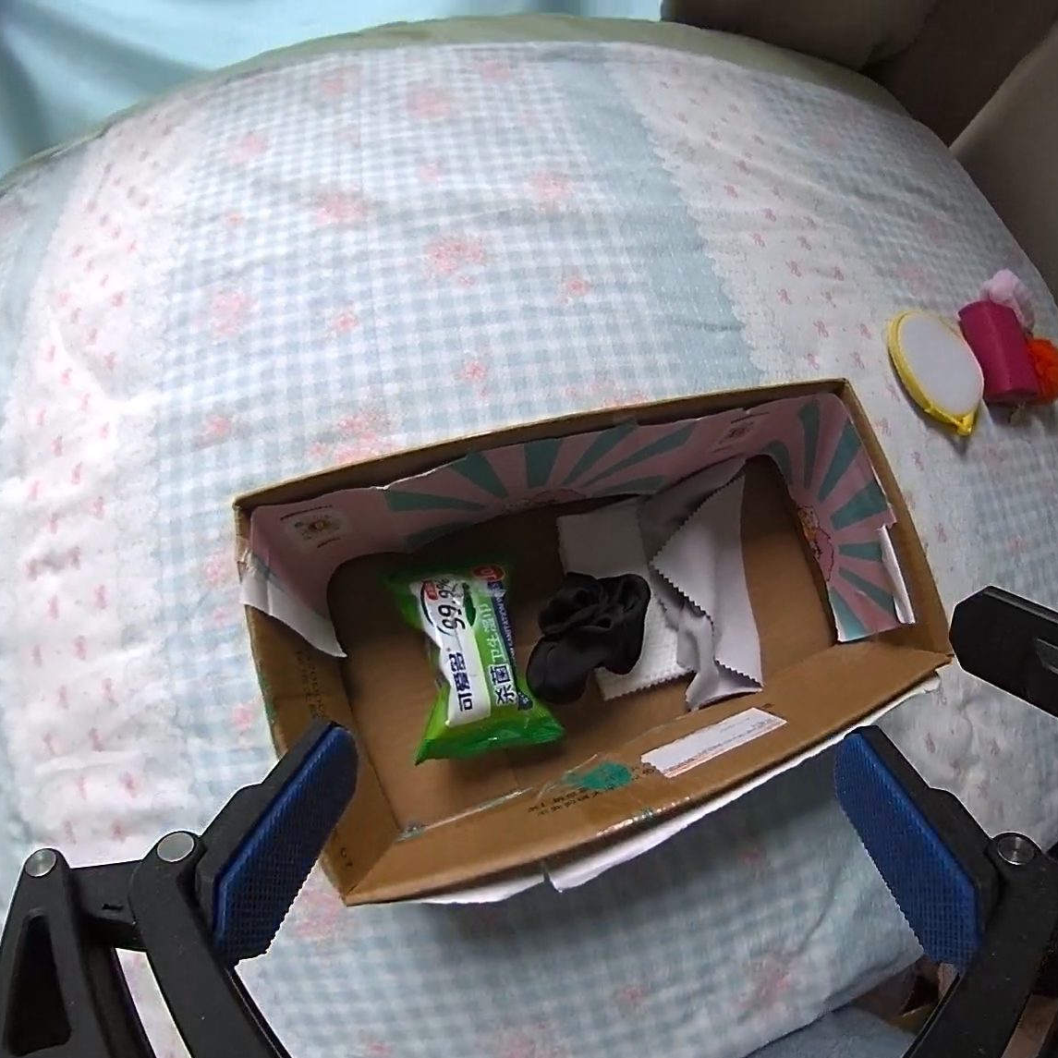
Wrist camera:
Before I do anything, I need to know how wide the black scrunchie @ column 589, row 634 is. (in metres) Approximately 0.056 metres
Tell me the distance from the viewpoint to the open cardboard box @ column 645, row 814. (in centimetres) Approximately 21.2 centimetres
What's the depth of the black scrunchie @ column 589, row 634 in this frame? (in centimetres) Approximately 27.7 centimetres
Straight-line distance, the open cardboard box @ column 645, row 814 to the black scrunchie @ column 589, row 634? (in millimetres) Approximately 96 millimetres
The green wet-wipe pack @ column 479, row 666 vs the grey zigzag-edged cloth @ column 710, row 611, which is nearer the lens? The green wet-wipe pack
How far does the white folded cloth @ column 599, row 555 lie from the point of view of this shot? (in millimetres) Approximately 326 millimetres
